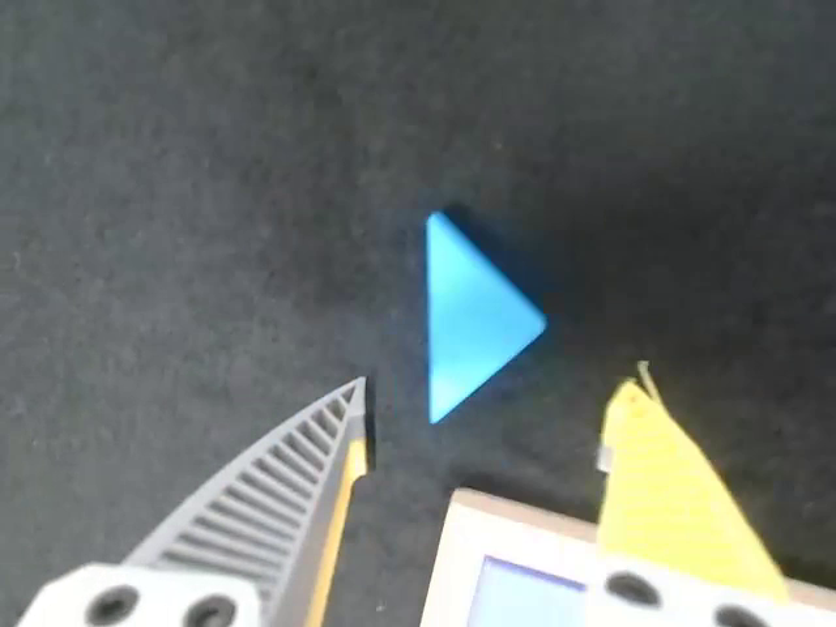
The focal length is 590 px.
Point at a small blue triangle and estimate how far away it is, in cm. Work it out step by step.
Position in the image: (483, 320)
Opposite edges: (429, 318), (544, 316)
Size in pixels = sqrt((544 - 429)^2 + (318 - 316)^2) = 115 px
True size ≈ 2.7 cm
Depth = focal length * true size / size in pixels = 590 * 2.7 / 115 = 13.9 cm
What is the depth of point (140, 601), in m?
0.07
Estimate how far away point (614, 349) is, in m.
0.14
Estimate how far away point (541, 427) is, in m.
0.15
